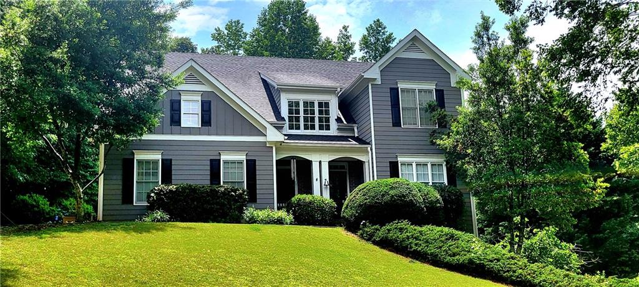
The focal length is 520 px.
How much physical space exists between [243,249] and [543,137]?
8596 mm

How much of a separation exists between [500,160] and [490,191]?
0.97 metres

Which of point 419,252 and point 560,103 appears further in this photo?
point 419,252

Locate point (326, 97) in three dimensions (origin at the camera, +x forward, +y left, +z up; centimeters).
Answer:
(2119, -27, 189)

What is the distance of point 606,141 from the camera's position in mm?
23703

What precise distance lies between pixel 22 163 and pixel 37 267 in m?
10.5

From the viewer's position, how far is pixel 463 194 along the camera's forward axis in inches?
779

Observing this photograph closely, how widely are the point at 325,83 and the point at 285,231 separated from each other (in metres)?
8.58

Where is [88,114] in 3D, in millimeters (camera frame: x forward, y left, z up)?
(13609, 6027, 758)

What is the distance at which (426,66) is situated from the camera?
2081 cm

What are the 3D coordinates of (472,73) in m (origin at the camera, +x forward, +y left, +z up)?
(15.81, -4.65, 2.13)

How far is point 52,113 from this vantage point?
13336mm

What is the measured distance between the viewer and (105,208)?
17.0m

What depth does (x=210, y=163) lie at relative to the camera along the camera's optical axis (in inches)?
715

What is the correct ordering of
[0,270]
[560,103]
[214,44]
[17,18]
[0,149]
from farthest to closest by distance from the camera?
1. [214,44]
2. [0,149]
3. [17,18]
4. [560,103]
5. [0,270]

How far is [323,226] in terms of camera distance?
16922 millimetres

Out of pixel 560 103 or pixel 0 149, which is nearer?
pixel 560 103

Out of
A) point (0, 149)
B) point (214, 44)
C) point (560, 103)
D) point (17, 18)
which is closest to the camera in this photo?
point (560, 103)

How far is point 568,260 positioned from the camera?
47.0 ft

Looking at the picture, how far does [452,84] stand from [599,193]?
726 centimetres

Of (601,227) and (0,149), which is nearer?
(0,149)

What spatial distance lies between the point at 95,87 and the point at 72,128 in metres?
2.07

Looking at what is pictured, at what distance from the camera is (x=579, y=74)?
1038 cm
